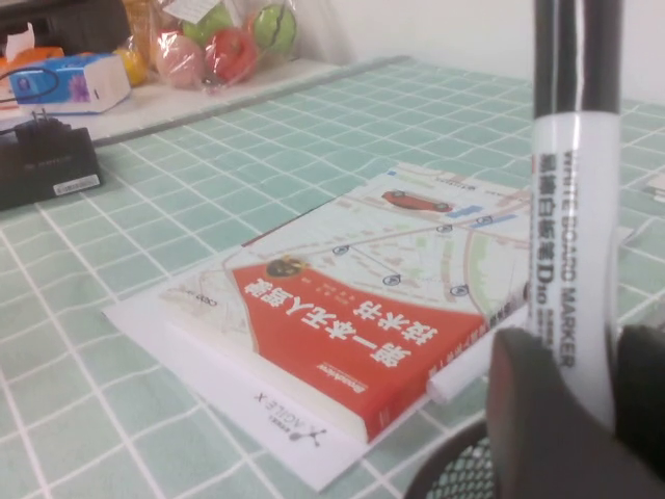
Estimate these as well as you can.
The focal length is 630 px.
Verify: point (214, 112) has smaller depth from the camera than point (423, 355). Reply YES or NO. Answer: NO
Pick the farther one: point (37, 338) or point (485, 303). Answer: point (37, 338)
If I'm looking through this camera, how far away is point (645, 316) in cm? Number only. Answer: 36.0
